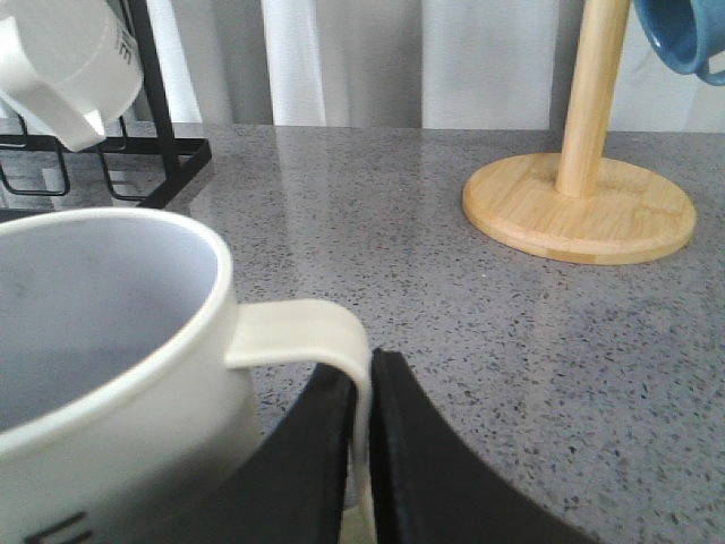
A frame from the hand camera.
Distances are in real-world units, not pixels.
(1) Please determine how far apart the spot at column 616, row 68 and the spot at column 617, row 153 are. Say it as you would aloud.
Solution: Fourteen centimetres
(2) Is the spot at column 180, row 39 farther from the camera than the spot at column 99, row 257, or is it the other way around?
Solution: The spot at column 180, row 39
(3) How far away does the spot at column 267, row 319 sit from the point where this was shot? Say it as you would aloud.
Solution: Eleven centimetres
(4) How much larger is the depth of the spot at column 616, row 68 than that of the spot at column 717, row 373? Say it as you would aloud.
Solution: Eight centimetres
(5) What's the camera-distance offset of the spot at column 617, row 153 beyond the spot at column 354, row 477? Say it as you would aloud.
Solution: Thirty-two centimetres
